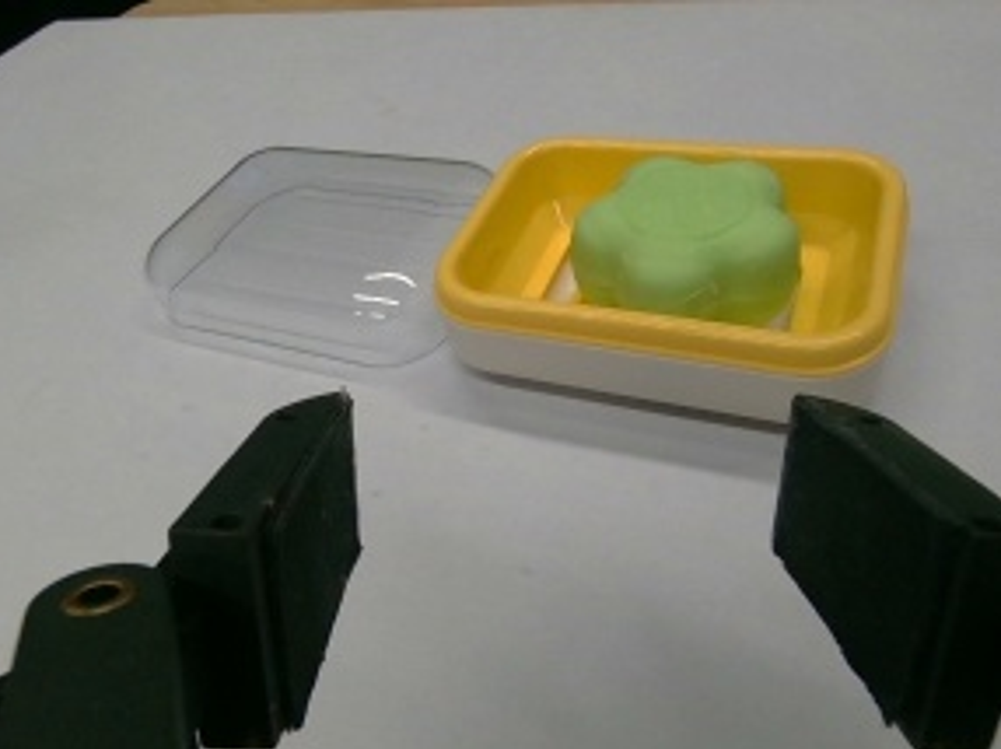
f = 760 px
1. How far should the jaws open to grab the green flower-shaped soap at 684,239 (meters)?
0.063 m
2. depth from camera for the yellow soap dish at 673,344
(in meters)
0.200 m
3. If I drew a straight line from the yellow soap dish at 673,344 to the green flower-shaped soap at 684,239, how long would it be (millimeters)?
30 mm
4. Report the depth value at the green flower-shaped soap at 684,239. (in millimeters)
205 mm
